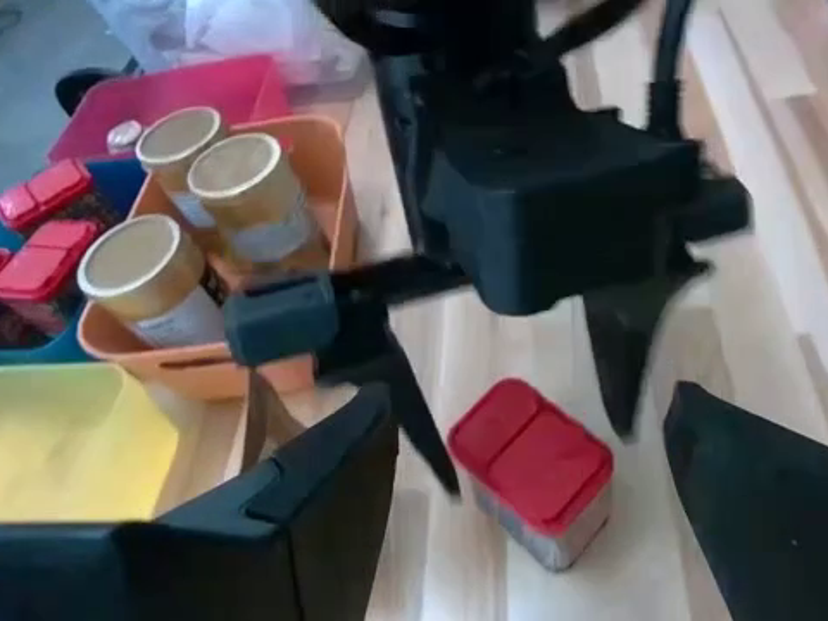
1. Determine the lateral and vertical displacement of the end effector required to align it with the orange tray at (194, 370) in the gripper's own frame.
left: 7.1 inches, then down: 3.5 inches
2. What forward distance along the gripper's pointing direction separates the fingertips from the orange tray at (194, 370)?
approximately 8.1 inches
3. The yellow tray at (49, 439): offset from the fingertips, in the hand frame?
left: 12.1 inches, then down: 6.1 inches, then forward: 9.1 inches
